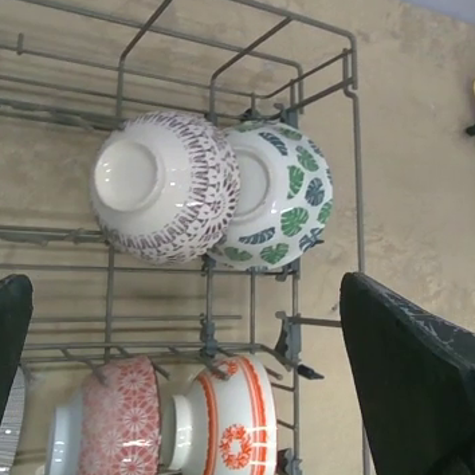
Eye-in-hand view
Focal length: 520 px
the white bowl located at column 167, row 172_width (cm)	9.9
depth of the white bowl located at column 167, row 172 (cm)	33.0
